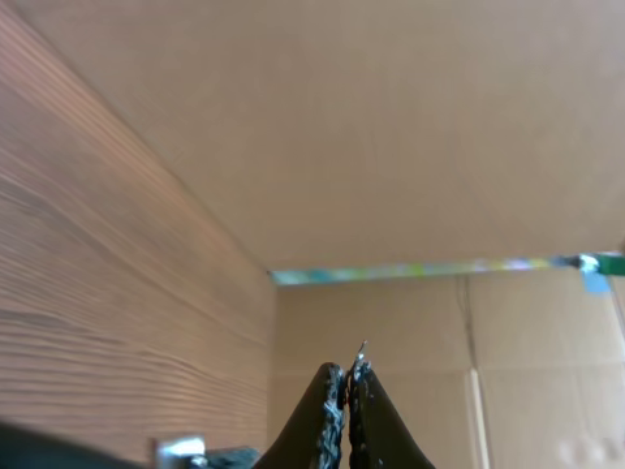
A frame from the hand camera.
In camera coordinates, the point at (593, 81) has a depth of 0.456 m.
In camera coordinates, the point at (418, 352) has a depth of 0.898 m.
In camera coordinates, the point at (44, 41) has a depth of 0.450 m.
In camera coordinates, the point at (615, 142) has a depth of 0.542 m.
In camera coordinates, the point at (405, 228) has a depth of 0.785 m.
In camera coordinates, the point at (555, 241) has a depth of 0.804 m.
